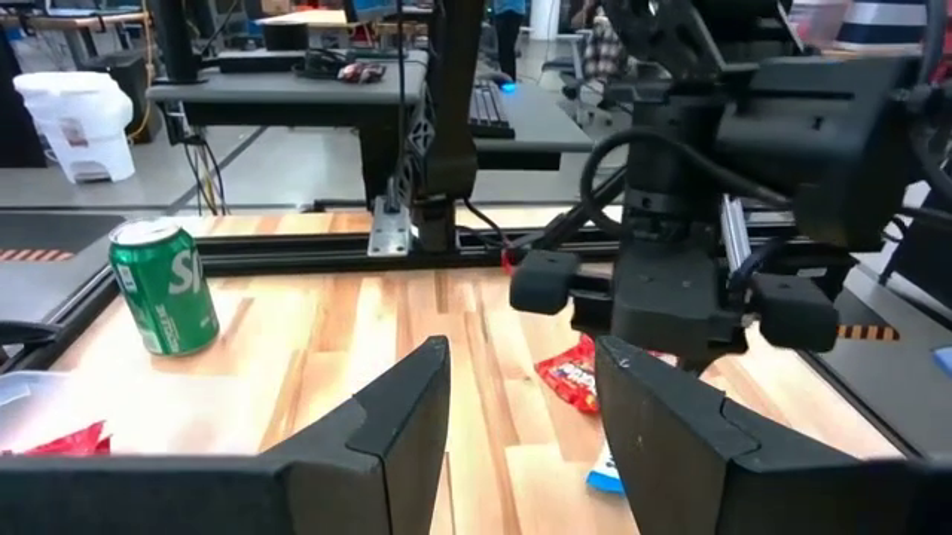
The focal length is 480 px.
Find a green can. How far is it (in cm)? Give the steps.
Location: (153, 253)
Edges: (141, 220), (186, 353)
Size in pixels = sqrt((186 - 141)^2 + (353 - 220)^2) = 140 px
True size: about 12.6 cm
Distance from the camera = focal length * true size / size in pixels = 480 * 12.6 / 140 = 43.2 cm
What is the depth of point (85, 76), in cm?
290.6
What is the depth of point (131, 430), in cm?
36.0
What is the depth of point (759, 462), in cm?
5.6
